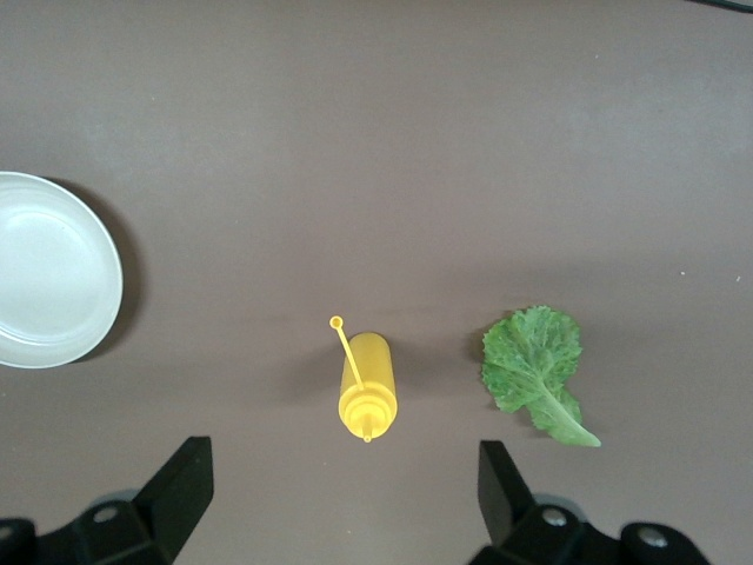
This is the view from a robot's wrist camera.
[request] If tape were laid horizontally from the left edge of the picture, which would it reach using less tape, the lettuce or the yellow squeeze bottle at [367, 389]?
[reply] the yellow squeeze bottle
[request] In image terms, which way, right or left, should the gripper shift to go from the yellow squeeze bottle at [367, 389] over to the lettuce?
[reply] right
